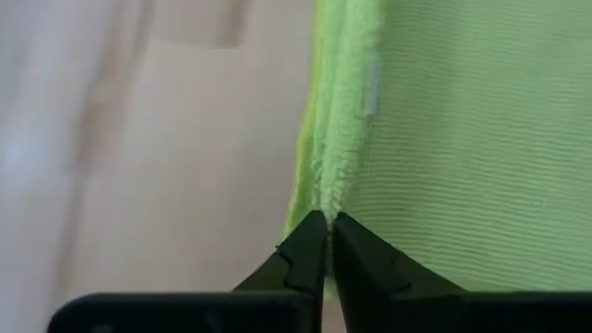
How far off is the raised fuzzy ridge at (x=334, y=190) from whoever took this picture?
11.5 centimetres.
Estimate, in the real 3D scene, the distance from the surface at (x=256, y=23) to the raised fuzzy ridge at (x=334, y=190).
7.9 centimetres.
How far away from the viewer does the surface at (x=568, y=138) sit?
12.3 centimetres.
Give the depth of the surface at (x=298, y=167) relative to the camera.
12.5 centimetres.
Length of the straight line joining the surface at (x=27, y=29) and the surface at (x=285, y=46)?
11.7 centimetres.
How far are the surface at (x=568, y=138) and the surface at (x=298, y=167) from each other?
10.4 centimetres.
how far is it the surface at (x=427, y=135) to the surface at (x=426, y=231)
3.6 centimetres.
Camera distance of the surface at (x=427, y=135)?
12.5 centimetres.
